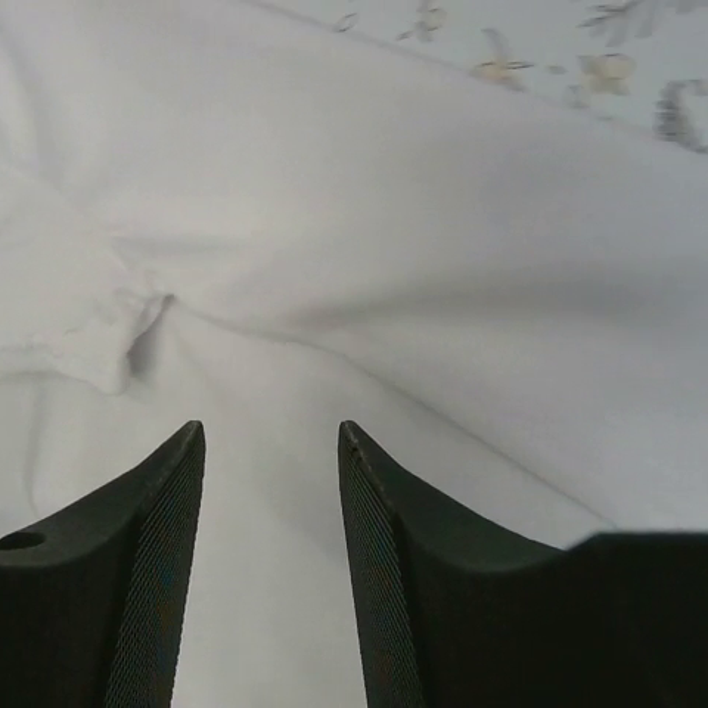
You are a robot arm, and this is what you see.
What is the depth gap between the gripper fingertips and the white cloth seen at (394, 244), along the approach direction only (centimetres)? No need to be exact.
8
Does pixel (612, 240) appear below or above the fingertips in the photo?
above
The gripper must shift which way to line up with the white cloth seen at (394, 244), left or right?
right
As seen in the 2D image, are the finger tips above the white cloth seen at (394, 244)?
no
